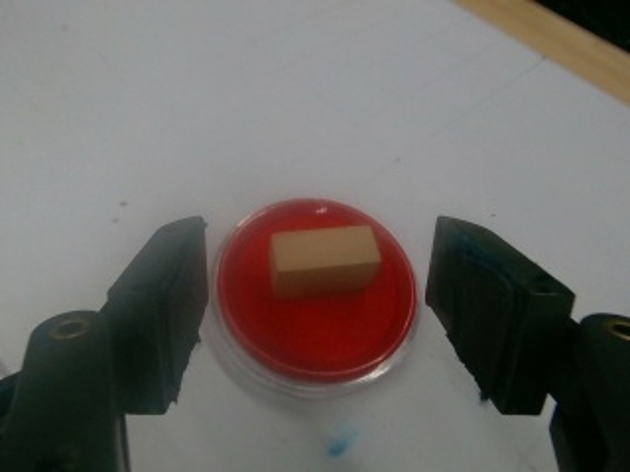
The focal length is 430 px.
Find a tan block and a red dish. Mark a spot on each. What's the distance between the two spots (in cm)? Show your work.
Tan block: at (323, 258), depth: about 14.0 cm
Red dish: at (315, 333), depth: about 15.1 cm
Gap across the image: about 2.7 cm
Depth gap = 15.1 - 14.0 = 1.1 cm
Straight-line distance = sqrt(gap across the image^2 + depth gap^2) = sqrt(2.7^2 + 1.1^2) = 2.9 cm
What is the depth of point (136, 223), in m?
0.185
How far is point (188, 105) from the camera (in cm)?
22.6
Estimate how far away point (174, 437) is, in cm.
14.2
